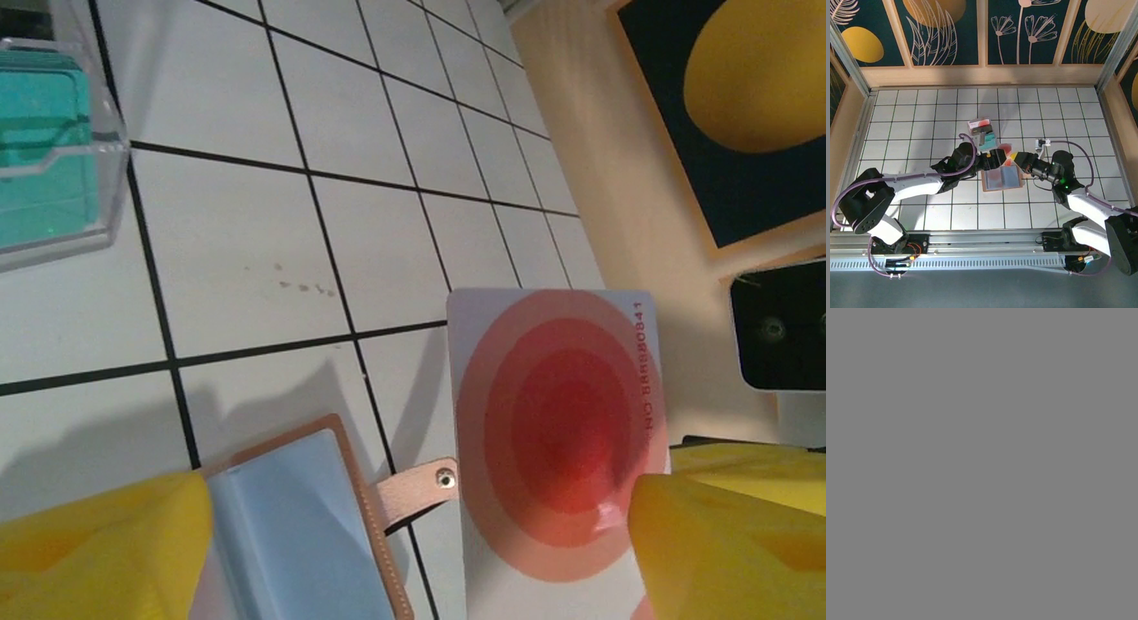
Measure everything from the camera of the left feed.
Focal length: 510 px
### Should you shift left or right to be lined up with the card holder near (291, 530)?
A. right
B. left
B. left

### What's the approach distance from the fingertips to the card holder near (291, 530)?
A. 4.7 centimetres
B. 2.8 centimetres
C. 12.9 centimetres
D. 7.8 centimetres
D. 7.8 centimetres

